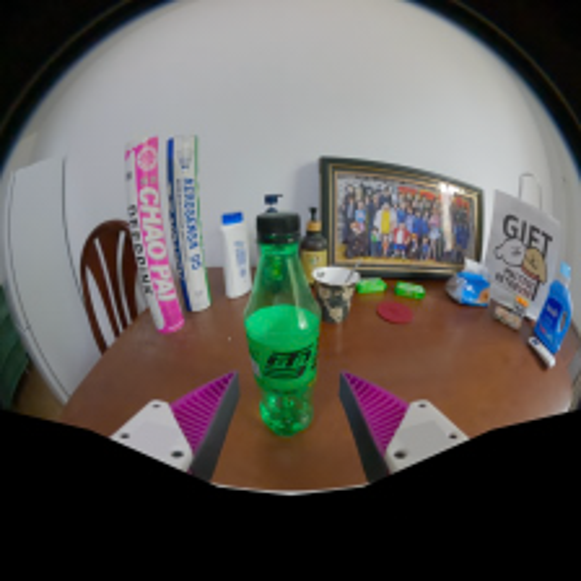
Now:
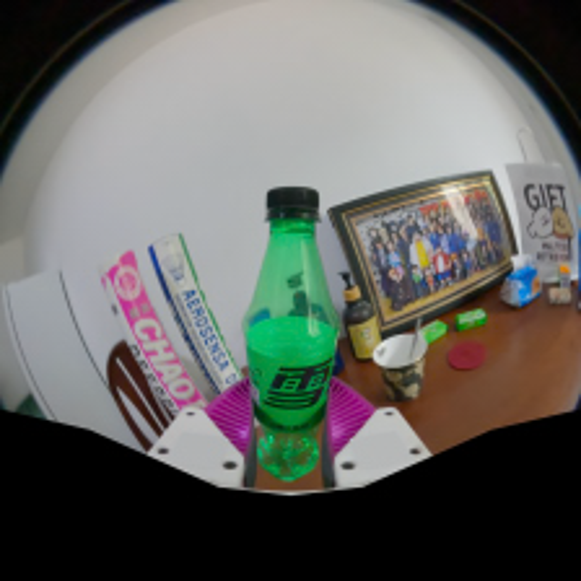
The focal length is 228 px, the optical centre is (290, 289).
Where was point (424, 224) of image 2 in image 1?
[397, 199]
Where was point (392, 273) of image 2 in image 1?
[354, 226]
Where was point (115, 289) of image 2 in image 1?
[136, 160]
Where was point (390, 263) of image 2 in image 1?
[355, 217]
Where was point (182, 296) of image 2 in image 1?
[182, 181]
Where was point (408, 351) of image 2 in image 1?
[343, 280]
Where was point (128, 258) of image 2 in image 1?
[153, 141]
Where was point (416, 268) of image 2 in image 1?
[376, 231]
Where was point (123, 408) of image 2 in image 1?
[86, 291]
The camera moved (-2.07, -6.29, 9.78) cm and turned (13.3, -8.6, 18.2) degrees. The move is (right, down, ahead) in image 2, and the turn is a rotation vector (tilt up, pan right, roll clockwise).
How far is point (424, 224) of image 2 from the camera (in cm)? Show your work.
Match in image 1: (397, 199)
Lens distortion: too large to triangulate
Estimated depth ~ 50.6 cm
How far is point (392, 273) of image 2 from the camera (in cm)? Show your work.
Match in image 1: (354, 226)
Lens distortion: too large to triangulate
Estimated depth ~ 52.6 cm
